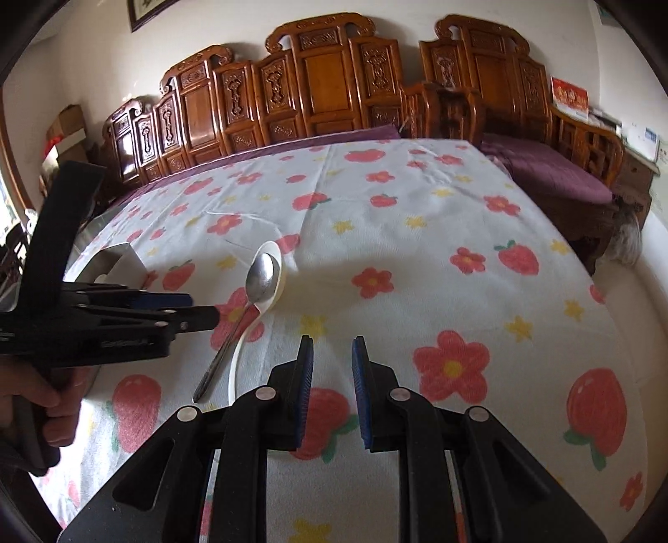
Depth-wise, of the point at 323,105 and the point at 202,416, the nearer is the point at 202,416.
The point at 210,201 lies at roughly 42 centimeters from the camera.
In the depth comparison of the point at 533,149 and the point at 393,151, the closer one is the point at 393,151.
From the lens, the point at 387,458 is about 12 centimeters away.
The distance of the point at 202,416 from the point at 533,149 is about 120 centimeters.
